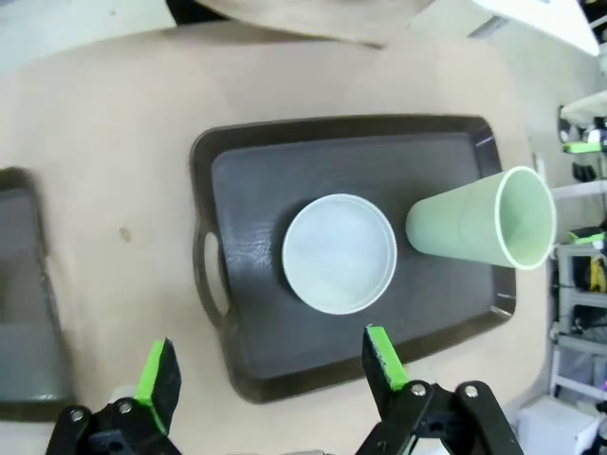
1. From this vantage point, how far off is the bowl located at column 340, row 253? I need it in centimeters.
33.5
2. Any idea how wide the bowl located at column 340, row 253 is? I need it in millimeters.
114
